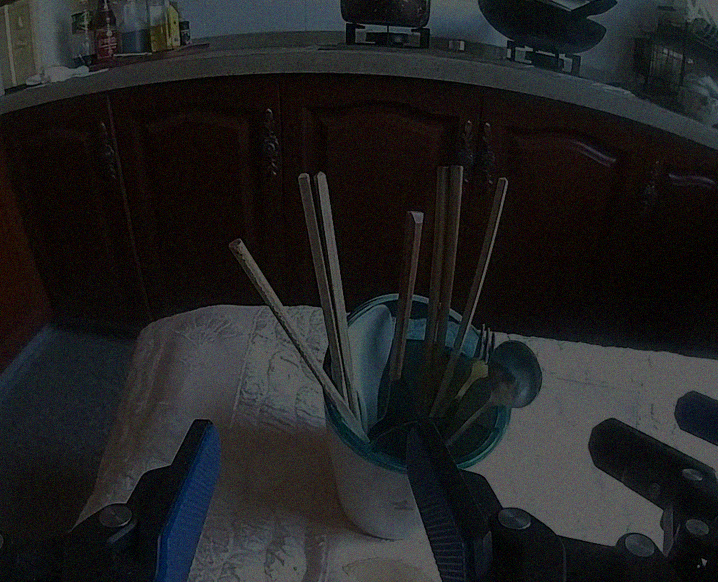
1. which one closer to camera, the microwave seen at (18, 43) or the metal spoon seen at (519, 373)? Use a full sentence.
Between the microwave seen at (18, 43) and the metal spoon seen at (519, 373), the lens is nearest to the metal spoon.
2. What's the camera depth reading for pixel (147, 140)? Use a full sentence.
By my estimate, pixel (147, 140) is 0.882 m from the camera.
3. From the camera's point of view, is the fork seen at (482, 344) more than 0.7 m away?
Nope
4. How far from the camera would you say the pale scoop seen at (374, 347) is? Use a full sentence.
The pale scoop seen at (374, 347) sits 0.296 m from the camera.
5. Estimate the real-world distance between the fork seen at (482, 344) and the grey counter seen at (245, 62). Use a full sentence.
Between the fork seen at (482, 344) and the grey counter seen at (245, 62), the distance is 0.748 m.
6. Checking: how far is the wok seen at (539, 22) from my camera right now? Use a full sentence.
The range from the camera to the wok seen at (539, 22) is 0.833 m.
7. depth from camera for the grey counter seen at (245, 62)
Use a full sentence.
The grey counter seen at (245, 62) is at a depth of 0.775 m.
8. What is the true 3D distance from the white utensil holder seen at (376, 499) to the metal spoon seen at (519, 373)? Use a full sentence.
The Euclidean distance from the white utensil holder seen at (376, 499) to the metal spoon seen at (519, 373) measures 0.116 m.
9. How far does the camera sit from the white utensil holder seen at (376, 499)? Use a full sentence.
Along the camera's viewing axis, the white utensil holder seen at (376, 499) is 0.254 m out.
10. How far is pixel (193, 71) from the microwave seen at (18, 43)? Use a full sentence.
The microwave seen at (18, 43) lies at a distance from pixel (193, 71) of about 0.712 m.
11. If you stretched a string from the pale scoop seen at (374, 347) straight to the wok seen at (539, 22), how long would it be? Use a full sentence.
Taking depth into account, the pale scoop seen at (374, 347) and the wok seen at (539, 22) are 0.948 m apart.
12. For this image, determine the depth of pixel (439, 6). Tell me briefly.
The camera depth at pixel (439, 6) is 1.145 m.
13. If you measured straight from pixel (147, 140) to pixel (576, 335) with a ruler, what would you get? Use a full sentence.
In the real scene, pixel (147, 140) and pixel (576, 335) are separated by 1.145 m, point to point.
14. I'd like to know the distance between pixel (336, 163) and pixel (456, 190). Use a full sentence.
Measured in 3D, the distance from pixel (336, 163) to pixel (456, 190) is 0.658 m.
